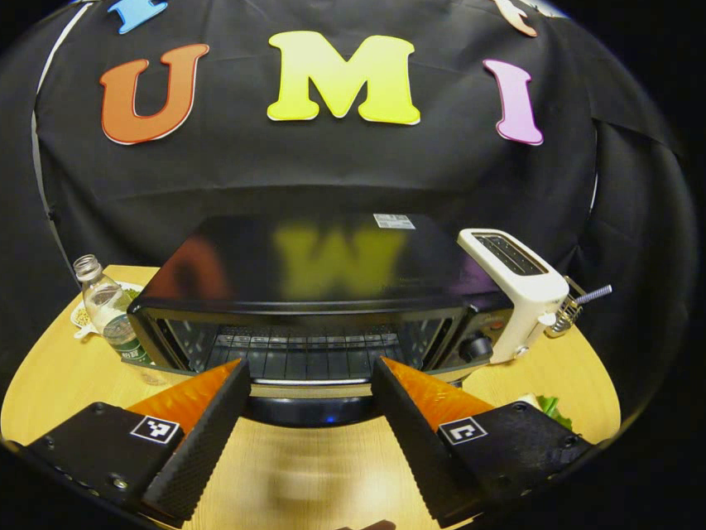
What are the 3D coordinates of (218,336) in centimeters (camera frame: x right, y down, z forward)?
(-16.2, 10.2, 28.2)

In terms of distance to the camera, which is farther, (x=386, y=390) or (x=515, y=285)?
(x=515, y=285)

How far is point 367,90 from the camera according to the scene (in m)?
0.446

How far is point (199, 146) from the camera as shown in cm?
43.7

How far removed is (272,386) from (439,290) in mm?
139

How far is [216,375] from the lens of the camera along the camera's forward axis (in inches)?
4.51

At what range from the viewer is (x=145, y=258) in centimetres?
53.4

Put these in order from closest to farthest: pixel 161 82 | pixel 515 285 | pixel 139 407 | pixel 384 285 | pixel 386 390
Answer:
1. pixel 139 407
2. pixel 386 390
3. pixel 384 285
4. pixel 515 285
5. pixel 161 82

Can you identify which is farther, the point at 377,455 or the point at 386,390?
the point at 377,455

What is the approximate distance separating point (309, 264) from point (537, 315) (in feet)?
0.900

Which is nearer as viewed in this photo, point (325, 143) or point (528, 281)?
point (528, 281)

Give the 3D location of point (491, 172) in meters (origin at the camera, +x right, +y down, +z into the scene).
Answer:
(0.351, -0.252, 0.556)

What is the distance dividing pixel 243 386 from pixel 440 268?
182mm

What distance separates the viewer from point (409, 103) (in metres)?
0.467

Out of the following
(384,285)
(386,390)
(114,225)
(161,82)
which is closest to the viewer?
(386,390)

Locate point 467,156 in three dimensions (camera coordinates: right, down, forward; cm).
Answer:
(27.7, -28.0, 53.2)

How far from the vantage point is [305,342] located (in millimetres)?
309

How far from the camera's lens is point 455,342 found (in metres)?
0.199

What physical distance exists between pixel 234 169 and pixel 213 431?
21.50 inches

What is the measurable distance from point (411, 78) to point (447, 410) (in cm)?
64.7

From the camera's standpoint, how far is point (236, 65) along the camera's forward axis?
35.8 centimetres

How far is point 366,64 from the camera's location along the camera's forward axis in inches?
16.26

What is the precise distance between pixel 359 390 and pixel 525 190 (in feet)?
2.327
